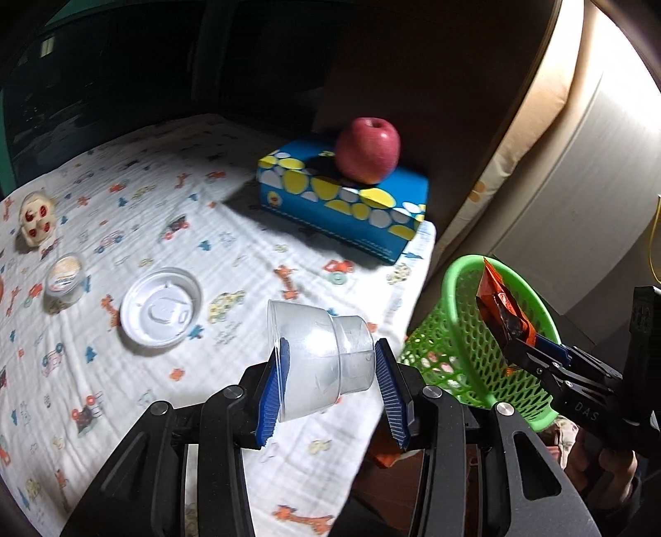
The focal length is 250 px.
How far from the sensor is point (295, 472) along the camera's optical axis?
0.536ft

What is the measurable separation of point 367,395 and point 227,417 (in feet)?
0.599

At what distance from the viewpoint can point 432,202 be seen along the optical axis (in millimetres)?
401

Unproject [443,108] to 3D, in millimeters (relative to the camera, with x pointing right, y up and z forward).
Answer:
(172, 262, 293)

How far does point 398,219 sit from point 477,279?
7.28 inches

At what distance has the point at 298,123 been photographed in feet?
1.766

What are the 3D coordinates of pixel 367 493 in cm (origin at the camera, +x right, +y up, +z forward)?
(11.6, -65.5, 57.6)

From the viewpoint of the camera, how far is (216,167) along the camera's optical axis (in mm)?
410

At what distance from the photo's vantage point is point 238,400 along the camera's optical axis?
2.86 inches

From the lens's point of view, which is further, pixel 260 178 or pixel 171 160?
pixel 171 160

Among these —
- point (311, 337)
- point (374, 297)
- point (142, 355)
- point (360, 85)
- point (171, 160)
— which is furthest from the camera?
point (171, 160)

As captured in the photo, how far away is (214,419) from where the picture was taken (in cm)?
6.1

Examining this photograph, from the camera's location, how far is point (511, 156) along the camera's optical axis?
486mm

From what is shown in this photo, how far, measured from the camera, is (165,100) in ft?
1.487

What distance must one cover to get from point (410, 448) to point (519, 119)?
72.6 centimetres

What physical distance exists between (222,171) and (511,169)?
708 millimetres

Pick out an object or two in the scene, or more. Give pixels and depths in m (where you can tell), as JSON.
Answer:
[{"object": "clear plastic cup", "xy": [322, 355]}, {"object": "blue box", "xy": [343, 198], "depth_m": 0.293}, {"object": "white lid", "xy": [161, 306], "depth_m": 0.227}, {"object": "red apple", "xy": [368, 149], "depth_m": 0.255}]

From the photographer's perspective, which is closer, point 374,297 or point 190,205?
point 374,297
